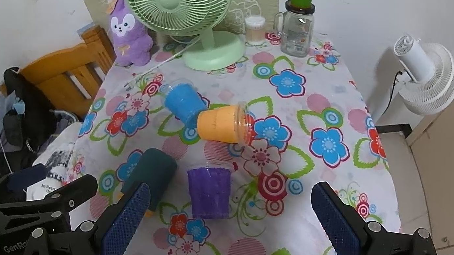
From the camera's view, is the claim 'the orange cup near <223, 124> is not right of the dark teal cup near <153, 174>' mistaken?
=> yes
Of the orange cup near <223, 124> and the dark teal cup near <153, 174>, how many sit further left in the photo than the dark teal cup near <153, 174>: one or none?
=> none
